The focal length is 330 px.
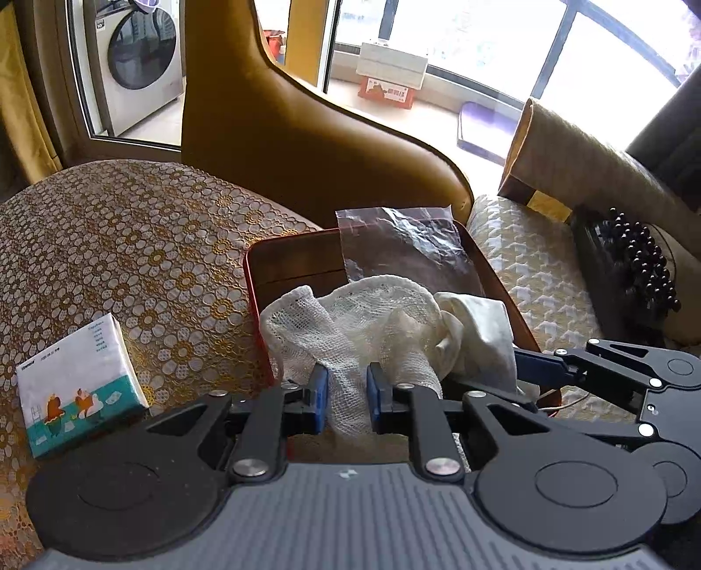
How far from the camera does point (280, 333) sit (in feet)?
0.508

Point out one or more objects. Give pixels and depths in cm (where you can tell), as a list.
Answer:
- small tissue pack (79,390): 16.8 cm
- gold flower-pattern cover (110,246): 27.0 cm
- white mesh cloth (359,315)
- cushioned seat (539,281): 40.0 cm
- clear plastic bag (403,246)
- smooth cloth (486,329): 14.6 cm

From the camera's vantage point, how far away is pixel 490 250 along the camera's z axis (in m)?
0.439

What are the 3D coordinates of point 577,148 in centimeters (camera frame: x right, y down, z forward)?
(38.5, -24.1, 41.1)

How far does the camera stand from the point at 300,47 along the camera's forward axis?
2.000 feet

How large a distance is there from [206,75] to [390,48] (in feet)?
5.003

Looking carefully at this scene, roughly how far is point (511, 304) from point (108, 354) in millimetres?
299

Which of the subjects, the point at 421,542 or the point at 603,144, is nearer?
the point at 421,542

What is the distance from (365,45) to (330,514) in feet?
6.864

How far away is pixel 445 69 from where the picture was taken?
1749mm

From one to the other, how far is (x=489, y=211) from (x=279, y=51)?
6.384 feet

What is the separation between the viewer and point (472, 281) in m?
0.246

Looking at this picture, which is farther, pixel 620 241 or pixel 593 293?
pixel 593 293

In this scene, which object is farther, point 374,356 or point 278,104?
point 278,104

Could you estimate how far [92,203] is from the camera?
11.78 inches

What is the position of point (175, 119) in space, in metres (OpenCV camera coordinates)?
(-0.935, -0.936, 1.420)

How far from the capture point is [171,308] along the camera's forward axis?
246 mm

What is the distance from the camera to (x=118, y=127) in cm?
119.2
